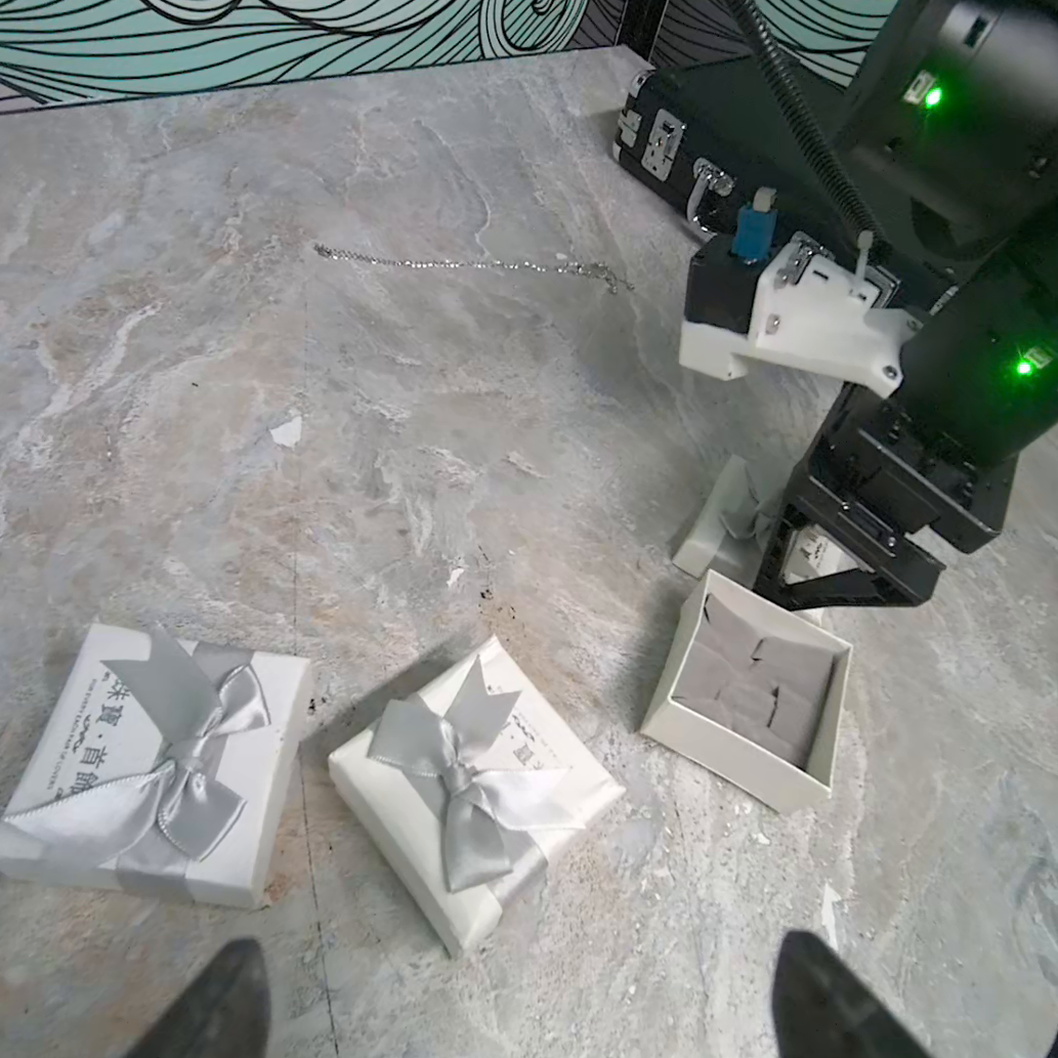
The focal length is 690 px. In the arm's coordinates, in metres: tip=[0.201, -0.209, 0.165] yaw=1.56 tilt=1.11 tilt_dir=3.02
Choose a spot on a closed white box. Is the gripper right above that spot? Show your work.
Closed white box: at (157, 770)
Where the gripper would land: (416, 1042)
Error right in the image ≈ -0.088 m
Error up in the image ≈ 0.061 m
Image right, in the arm's axes = (cos(yaw), sin(yaw)) = (cos(1.56), sin(1.56)) = (0.011, 1.000)
Image up, in the arm's axes = (-sin(yaw), cos(yaw)) = (-1.000, 0.011)
Move = error right × image right + error up × image up = -0.088 × (0.011, 1.000) + 0.061 × (-1.000, 0.011) = (-0.062, -0.087) m
New position = tip + move = (0.201, -0.209) + (-0.062, -0.087) = (0.139, -0.296) m
Length of the move = √((-0.062)² + (-0.087)²) = 0.107 m
Lined up (within 0.02 m)? 0.107 ≥ 0.02, so no
